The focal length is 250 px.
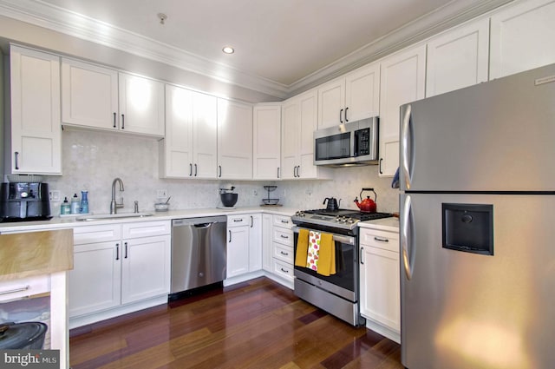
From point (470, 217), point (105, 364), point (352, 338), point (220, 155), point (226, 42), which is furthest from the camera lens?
point (220, 155)

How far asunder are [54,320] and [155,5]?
237 centimetres

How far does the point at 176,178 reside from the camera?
10.5ft

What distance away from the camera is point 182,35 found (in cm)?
257

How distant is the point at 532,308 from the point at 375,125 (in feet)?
5.55

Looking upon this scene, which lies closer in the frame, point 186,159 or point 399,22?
point 399,22

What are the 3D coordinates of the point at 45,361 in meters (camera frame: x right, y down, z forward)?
(-0.98, 0.74, 1.06)

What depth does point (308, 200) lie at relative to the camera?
12.0 ft

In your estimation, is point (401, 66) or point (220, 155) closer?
point (401, 66)

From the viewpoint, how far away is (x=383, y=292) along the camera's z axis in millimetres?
2051

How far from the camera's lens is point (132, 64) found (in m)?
2.68

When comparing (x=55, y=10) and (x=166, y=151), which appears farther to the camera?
(x=166, y=151)

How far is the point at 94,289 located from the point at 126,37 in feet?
7.97

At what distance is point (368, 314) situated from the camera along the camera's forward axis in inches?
85.1

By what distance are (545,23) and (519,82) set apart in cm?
76

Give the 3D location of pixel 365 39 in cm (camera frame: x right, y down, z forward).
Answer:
(93, -153, 265)

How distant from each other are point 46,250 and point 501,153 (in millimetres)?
2343

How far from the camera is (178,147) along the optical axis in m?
3.06

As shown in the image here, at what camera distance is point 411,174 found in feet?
5.20

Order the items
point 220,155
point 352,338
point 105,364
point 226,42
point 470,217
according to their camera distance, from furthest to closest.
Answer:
point 220,155 > point 226,42 > point 352,338 > point 105,364 > point 470,217

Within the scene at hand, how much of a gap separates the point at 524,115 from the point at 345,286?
174 centimetres

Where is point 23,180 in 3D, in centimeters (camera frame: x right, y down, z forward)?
(-242, -4, 239)

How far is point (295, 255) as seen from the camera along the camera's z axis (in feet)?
9.32
